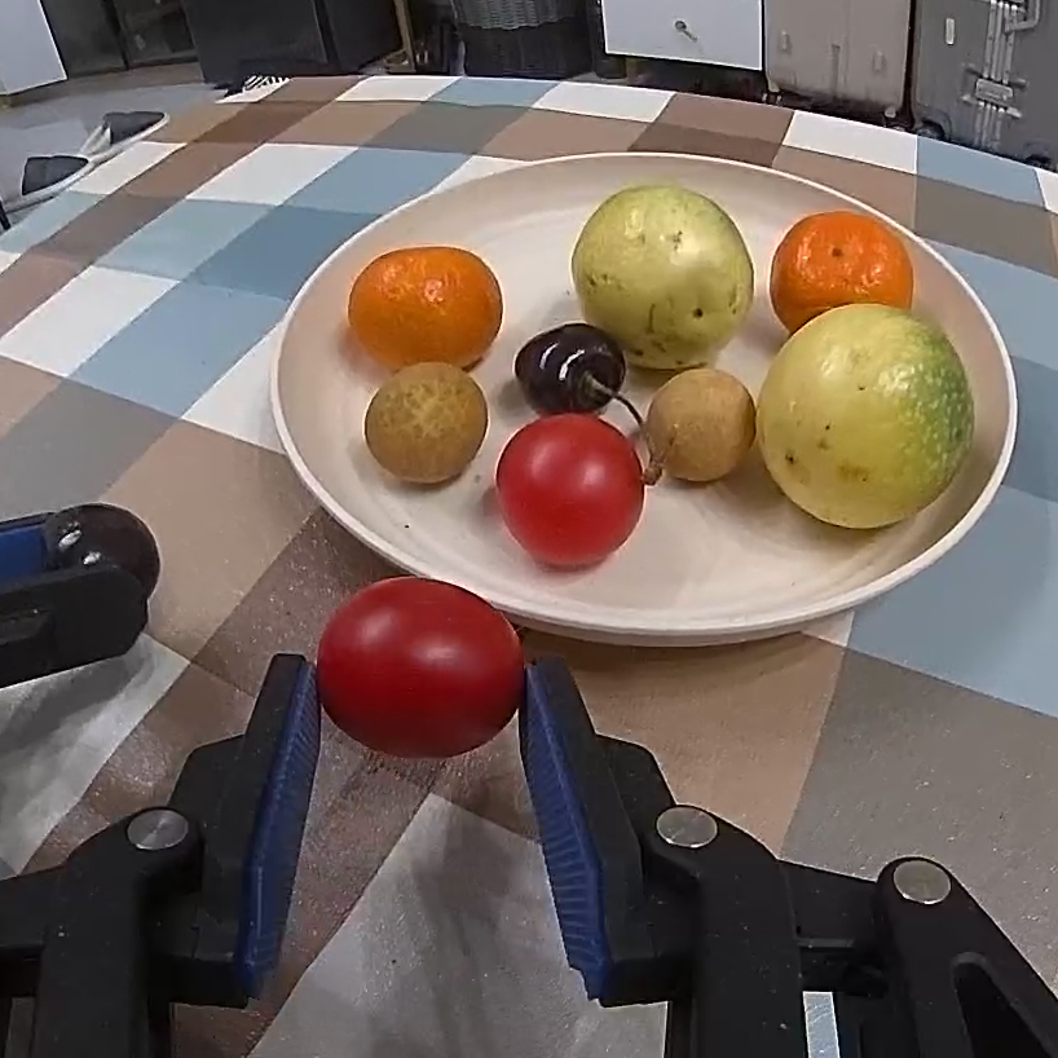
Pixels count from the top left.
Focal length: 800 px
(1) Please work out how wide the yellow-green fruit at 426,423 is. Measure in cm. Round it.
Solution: 3 centimeters
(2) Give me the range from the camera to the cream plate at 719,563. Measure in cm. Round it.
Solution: 19 centimeters
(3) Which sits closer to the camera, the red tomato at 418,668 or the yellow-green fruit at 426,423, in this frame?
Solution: The red tomato
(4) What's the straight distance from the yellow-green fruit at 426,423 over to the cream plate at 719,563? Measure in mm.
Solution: 81 millimeters
